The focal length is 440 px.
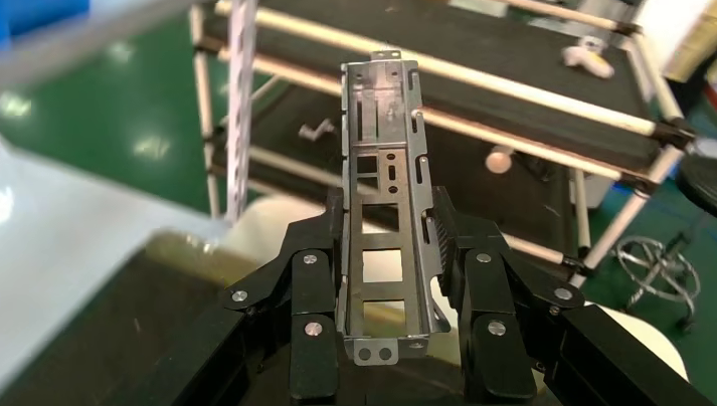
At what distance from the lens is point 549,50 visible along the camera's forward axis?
49.21 inches

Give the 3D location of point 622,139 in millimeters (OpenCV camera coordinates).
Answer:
(619, -149, 1011)

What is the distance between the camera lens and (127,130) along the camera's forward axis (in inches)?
79.77

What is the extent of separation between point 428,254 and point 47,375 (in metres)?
0.403

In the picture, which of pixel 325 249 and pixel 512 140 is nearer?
pixel 325 249

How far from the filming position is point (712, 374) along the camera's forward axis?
2.064 metres

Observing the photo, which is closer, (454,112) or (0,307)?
(0,307)

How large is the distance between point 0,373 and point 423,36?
1.034 metres

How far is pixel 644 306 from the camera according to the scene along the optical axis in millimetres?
2253

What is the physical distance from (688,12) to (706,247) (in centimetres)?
165.7

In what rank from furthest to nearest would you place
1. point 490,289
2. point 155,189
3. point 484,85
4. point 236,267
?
1. point 155,189
2. point 484,85
3. point 236,267
4. point 490,289

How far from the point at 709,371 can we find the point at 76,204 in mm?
2669

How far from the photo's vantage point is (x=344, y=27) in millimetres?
1029

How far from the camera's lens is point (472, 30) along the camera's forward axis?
1205 mm

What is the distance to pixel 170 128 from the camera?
210.4cm

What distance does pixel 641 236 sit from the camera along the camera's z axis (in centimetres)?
262.4

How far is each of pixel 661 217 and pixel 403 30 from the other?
2659 millimetres

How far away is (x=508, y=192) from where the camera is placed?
4.190 ft

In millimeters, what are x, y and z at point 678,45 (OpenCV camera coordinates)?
(1490, -734, 2004)

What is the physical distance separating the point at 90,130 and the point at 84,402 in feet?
6.365

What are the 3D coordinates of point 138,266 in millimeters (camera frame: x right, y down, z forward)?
(-235, 68, 468)

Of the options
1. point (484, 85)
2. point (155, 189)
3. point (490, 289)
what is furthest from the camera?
point (155, 189)

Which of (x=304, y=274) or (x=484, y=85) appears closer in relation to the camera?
(x=304, y=274)
